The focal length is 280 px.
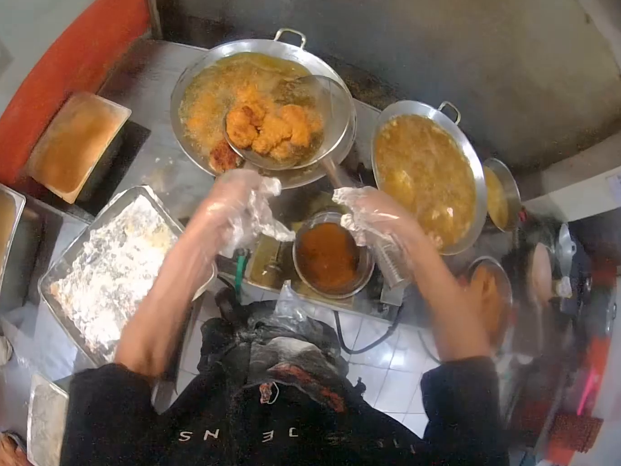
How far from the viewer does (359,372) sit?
5.160 ft

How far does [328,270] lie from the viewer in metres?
0.840

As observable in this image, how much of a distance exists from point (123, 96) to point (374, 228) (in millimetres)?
974

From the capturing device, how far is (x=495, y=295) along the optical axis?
38.64 inches

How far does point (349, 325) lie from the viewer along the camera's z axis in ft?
5.055

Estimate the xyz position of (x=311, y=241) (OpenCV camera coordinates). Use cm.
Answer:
(0.3, 2.4, 82.7)

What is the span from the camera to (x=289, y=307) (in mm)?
545

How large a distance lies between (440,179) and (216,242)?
2.396 feet

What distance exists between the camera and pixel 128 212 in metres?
0.531

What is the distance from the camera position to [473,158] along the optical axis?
0.838 metres

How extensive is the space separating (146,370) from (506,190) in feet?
5.051

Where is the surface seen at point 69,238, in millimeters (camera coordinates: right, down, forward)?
(-536, 14, 454)

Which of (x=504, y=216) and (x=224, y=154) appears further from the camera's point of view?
(x=504, y=216)

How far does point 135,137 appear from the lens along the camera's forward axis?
770 millimetres

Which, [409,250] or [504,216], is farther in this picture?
[504,216]

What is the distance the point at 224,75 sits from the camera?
0.646m

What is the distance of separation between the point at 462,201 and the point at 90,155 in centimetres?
120.0

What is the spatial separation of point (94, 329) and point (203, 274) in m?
0.419

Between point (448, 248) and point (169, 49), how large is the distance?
1217mm

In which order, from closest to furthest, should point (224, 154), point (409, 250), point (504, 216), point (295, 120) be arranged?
1. point (409, 250)
2. point (224, 154)
3. point (295, 120)
4. point (504, 216)

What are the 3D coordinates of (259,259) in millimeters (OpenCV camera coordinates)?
(-174, 91, 944)

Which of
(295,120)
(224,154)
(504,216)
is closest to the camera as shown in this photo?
(224,154)
